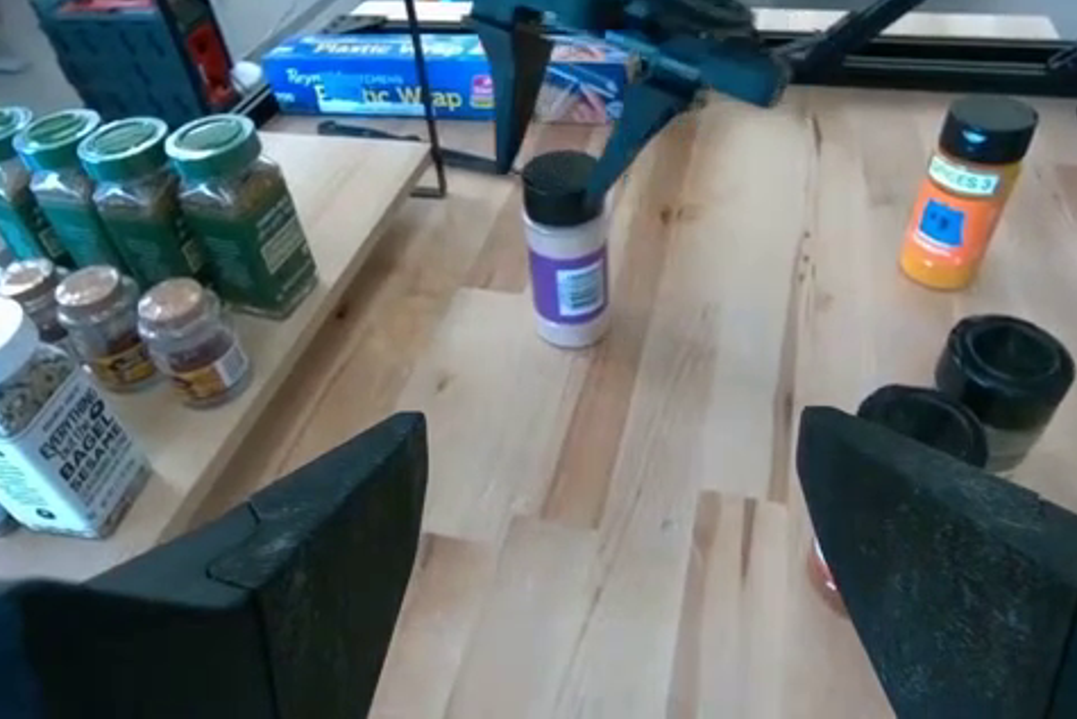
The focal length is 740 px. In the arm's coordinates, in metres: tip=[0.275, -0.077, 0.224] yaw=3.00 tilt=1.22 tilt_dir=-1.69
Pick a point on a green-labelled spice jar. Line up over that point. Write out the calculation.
Green-labelled spice jar: pixel (121, 150)
Where the gripper would land: below the image
Offset right in the image: about -0.223 m
Offset up in the image: about 0.260 m
Image right, in the arm's axes = (cos(yaw), sin(yaw)) = (cos(3.00), sin(3.00)) = (-0.990, 0.141)
Image up, in the arm's axes = (-sin(yaw), cos(yaw)) = (-0.141, -0.990)
Move = offset right * image right + offset up * image up = -0.223 * (-0.990, 0.141) + 0.260 * (-0.141, -0.990) = (0.184, -0.289) m
Target = tip + move = (0.275, -0.077) + (0.184, -0.289) = (0.459, -0.366) m
Length of the move = sqrt(0.184^2 + (-0.289)^2) = 0.343 m
Already lined up (within 0.02 m)? 0.343 >= 0.02, so no
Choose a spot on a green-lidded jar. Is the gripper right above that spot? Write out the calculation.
Green-lidded jar: pixel (239, 207)
Where the gripper would land: below the image
Offset right in the image: about -0.168 m
Offset up in the image: about 0.248 m
Image right, in the arm's axes = (cos(yaw), sin(yaw)) = (cos(3.00), sin(3.00)) = (-0.990, 0.141)
Image up, in the arm's axes = (-sin(yaw), cos(yaw)) = (-0.141, -0.990)
Move = offset right * image right + offset up * image up = -0.168 * (-0.990, 0.141) + 0.248 * (-0.141, -0.990) = (0.131, -0.269) m
Target = tip + move = (0.275, -0.077) + (0.131, -0.269) = (0.406, -0.346) m
Length of the move = sqrt(0.131^2 + (-0.269)^2) = 0.299 m
Lined up (within 0.02 m)? 0.299 >= 0.02, so no
